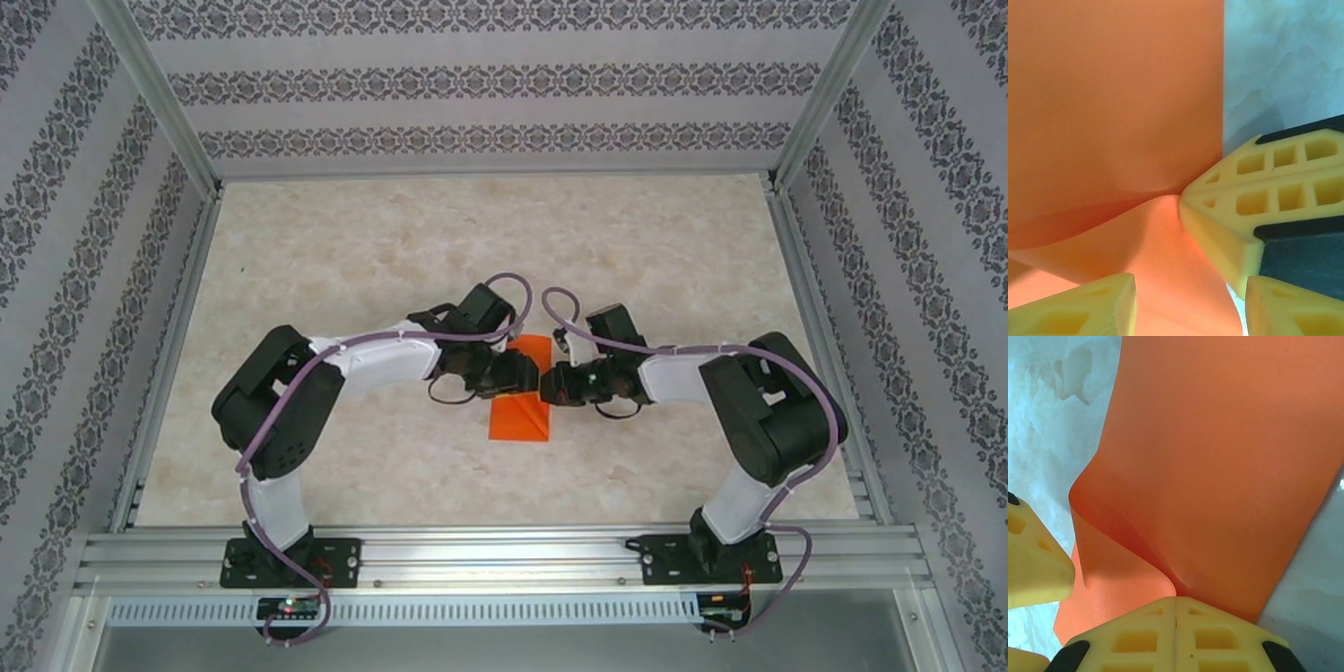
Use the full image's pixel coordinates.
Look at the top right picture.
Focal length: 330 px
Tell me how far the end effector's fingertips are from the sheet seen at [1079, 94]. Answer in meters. 0.065 m
